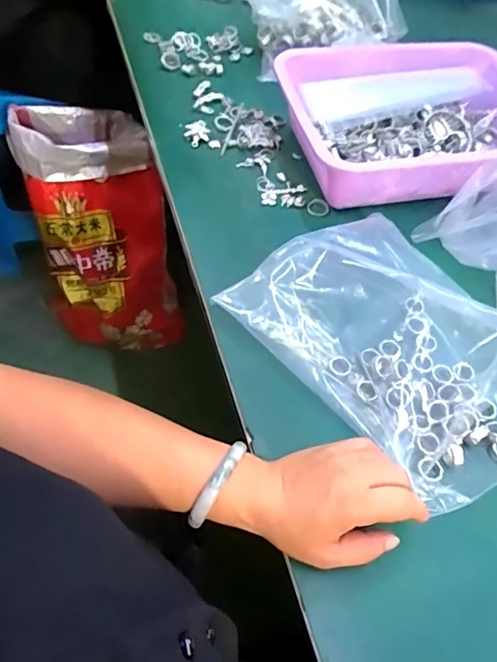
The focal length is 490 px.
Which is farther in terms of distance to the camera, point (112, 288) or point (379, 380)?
point (112, 288)

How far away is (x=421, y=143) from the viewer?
1.885 ft

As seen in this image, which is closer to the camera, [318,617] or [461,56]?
[318,617]

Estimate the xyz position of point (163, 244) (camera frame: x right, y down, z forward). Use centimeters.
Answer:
(-19.3, -19.2, 113.0)

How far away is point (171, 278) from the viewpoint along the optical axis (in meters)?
1.19

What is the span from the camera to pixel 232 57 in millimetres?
725

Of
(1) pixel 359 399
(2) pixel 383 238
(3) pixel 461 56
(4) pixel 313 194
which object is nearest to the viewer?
(1) pixel 359 399

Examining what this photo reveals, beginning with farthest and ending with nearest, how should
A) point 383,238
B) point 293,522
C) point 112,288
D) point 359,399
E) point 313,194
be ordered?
point 112,288 > point 313,194 > point 383,238 > point 359,399 > point 293,522

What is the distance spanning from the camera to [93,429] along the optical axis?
32.5 centimetres

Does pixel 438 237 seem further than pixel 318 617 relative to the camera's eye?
Yes

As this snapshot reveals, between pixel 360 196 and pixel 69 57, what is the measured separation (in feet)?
2.85

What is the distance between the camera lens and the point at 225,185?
1.912ft

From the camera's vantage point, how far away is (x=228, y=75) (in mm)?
701

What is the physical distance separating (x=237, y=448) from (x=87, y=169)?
0.79 m

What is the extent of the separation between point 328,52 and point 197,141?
0.628 ft

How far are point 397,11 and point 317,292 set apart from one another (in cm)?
56.1

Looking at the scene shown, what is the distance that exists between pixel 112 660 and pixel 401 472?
222 mm

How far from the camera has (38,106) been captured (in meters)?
1.03

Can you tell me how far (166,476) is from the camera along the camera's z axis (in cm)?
32.8

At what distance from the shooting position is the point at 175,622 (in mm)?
219

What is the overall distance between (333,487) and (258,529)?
0.208 feet

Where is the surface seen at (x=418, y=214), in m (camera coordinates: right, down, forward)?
(0.197, -0.132, 0.571)

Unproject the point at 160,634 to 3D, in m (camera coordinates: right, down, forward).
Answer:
(-0.038, 0.132, 0.206)
